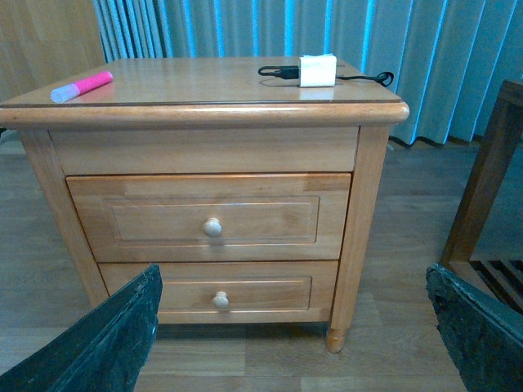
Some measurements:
Forward gap along the tool axis between gripper tips and the drawer seen at (270, 220), in cm?
Answer: Around 30.4 centimeters forward.
Do we move right or left to line up with the single white block seen at (317, 69)?
Answer: Right for the single white block seen at (317, 69).
How much more must the gripper move forward for its fingers to be level with the single white block seen at (317, 69), in cm?
Answer: 37.3 centimeters.
